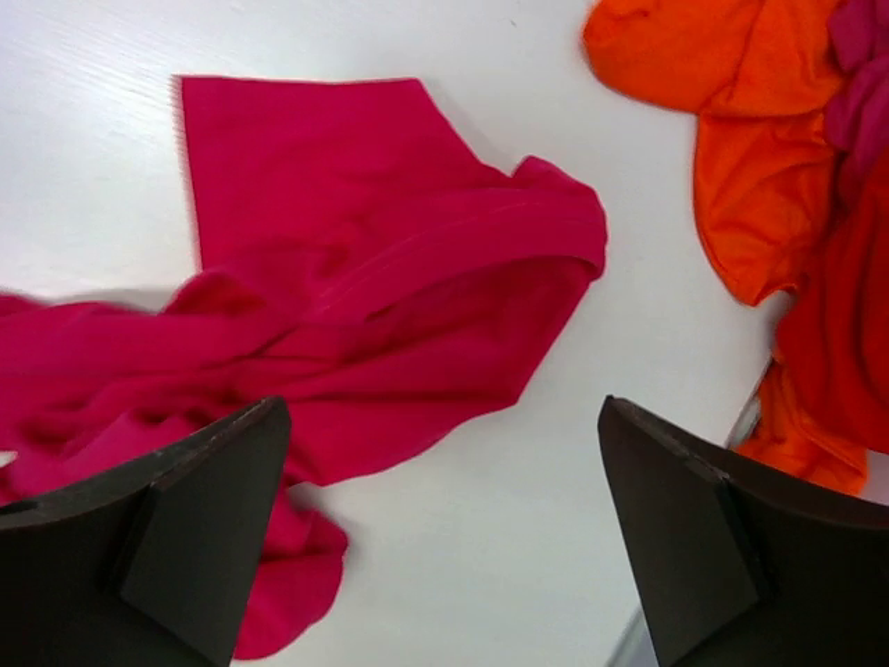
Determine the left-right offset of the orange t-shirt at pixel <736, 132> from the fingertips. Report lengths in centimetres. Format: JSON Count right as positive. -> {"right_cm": 18.7}
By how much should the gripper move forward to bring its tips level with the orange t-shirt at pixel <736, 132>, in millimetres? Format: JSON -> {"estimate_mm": 241}
